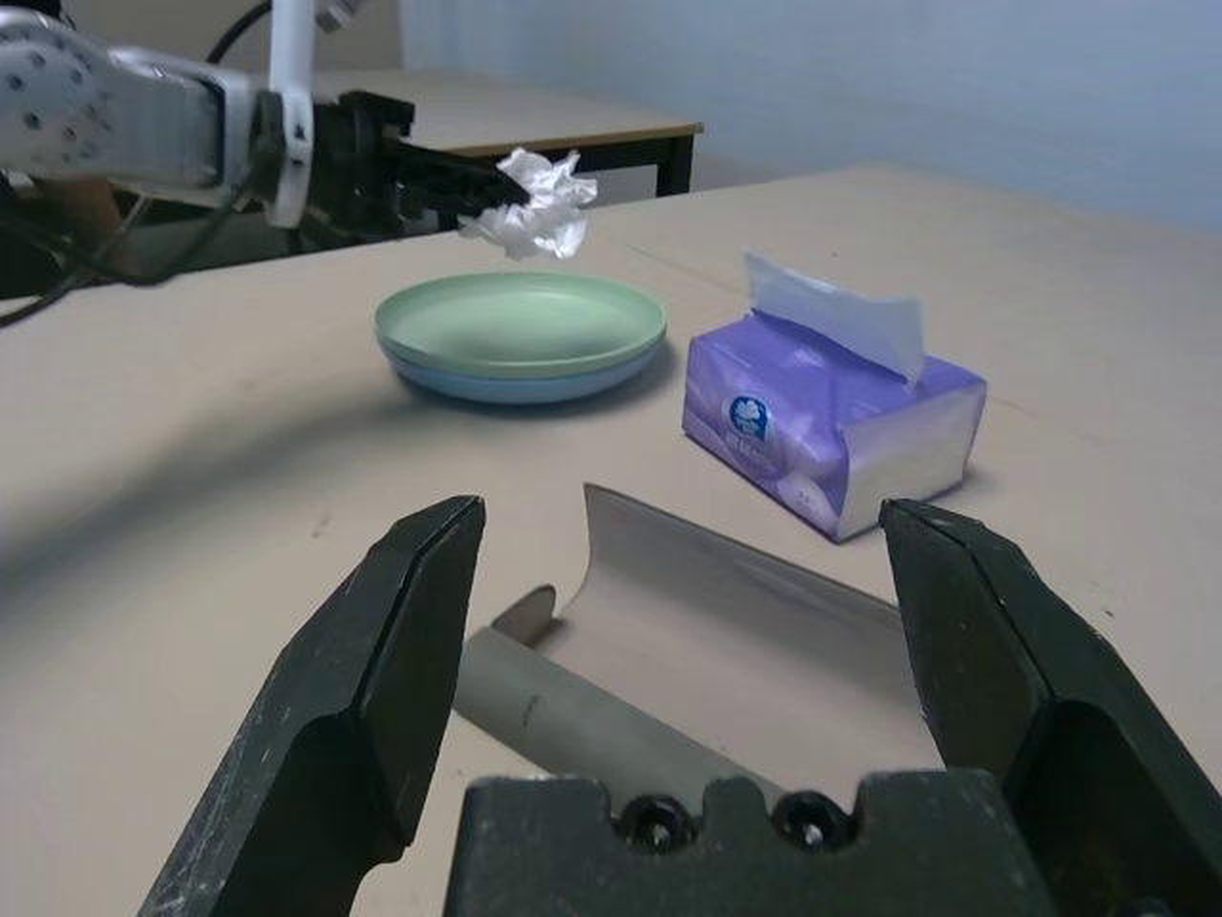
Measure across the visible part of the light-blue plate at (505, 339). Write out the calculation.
True size ≈ 17.1 cm
Edge pixels: (377, 339), (663, 339)
Size in the image = 663 - 377 = 286 px
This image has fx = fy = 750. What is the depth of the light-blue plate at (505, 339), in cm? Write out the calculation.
Distance = focal length * true size / size in the image = 750 * 17.1 / 286 = 44.8 cm
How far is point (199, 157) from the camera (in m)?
0.322
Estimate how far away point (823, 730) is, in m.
0.254
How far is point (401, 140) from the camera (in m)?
0.368
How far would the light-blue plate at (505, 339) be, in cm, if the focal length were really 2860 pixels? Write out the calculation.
Distance = focal length * true size / size in the image = 2860 * 17.1 / 286 = 171.0 cm
